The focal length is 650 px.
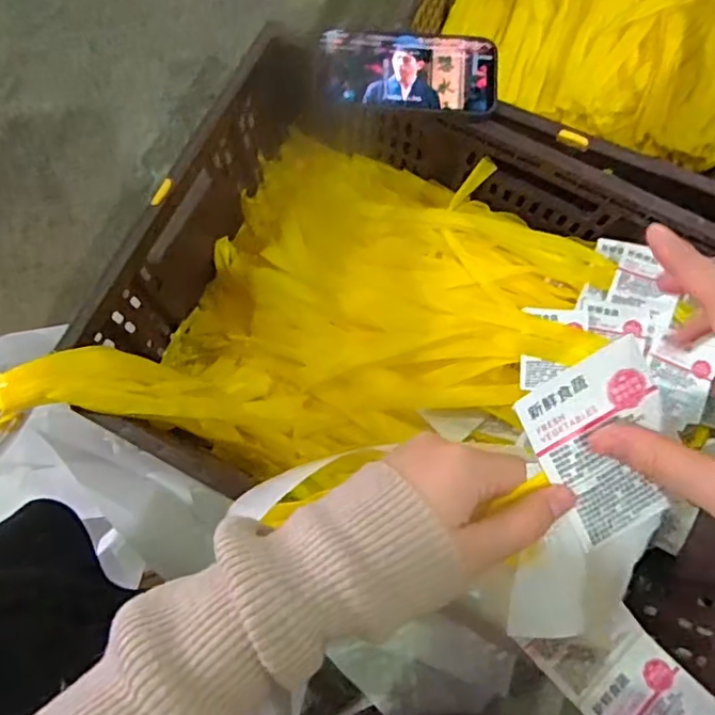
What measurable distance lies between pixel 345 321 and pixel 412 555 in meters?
0.429

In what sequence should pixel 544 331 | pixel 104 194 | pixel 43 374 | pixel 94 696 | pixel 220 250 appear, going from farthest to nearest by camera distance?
pixel 104 194 > pixel 220 250 > pixel 544 331 > pixel 43 374 > pixel 94 696

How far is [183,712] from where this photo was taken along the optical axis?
0.730 feet

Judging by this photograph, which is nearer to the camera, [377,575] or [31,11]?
[377,575]

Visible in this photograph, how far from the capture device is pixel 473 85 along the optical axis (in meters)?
0.582

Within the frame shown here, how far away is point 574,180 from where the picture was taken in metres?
0.586

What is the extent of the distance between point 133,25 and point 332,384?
603 mm

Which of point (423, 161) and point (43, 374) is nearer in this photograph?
point (43, 374)

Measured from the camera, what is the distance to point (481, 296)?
61.5cm

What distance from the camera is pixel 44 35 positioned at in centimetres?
88.6

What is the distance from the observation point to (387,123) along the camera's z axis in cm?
64.6

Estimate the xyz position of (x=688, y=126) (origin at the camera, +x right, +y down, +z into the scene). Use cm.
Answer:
(39.4, -27.5, 76.9)

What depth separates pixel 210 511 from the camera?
24.00 inches

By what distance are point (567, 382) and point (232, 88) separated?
0.470m

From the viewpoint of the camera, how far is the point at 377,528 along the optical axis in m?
0.249

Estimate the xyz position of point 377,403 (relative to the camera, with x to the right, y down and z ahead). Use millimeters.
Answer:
(20, 46, 647)

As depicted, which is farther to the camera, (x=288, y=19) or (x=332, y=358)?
(x=288, y=19)

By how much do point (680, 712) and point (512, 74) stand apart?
734 millimetres

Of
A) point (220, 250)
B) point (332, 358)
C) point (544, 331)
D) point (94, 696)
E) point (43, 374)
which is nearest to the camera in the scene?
point (94, 696)

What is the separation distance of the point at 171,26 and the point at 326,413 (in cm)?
60.0

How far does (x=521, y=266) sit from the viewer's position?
622 millimetres

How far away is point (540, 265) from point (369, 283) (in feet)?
0.546

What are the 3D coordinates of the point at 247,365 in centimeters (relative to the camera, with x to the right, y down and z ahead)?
(-12.2, 0.9, 71.4)
